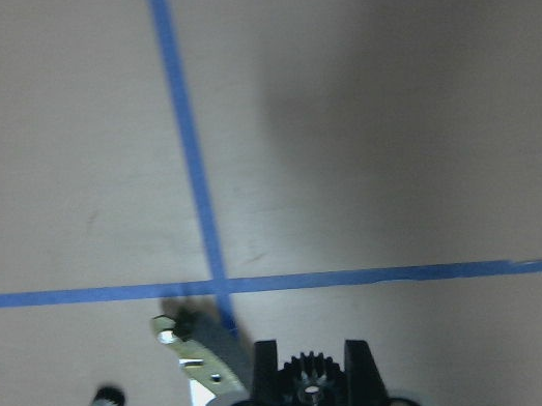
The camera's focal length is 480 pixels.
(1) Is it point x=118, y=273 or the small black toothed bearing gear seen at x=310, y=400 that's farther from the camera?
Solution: point x=118, y=273
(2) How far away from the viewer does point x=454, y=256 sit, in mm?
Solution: 288 millimetres
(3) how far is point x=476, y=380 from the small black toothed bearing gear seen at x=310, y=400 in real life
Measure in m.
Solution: 0.215 metres
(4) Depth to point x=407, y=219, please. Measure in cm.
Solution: 28.1 centimetres
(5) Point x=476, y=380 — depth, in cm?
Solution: 31.7 centimetres
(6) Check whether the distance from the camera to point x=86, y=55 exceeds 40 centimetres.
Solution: nope
